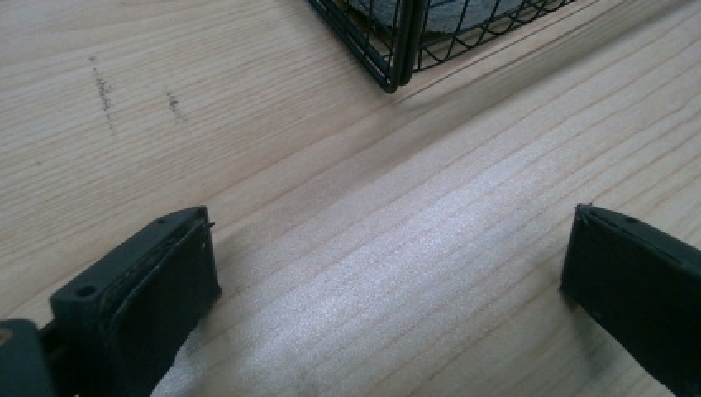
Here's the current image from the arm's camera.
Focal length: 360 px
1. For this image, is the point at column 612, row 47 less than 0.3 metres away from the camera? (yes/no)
yes
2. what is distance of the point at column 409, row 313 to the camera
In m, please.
I'd estimate 0.094 metres.
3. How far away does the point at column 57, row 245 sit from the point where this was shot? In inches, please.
Looks like 4.0 inches.
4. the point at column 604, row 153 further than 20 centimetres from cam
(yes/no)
no
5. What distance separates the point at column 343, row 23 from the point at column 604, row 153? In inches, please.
Close to 3.9 inches.
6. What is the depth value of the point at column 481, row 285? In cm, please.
Roughly 9.7 centimetres from the viewpoint.
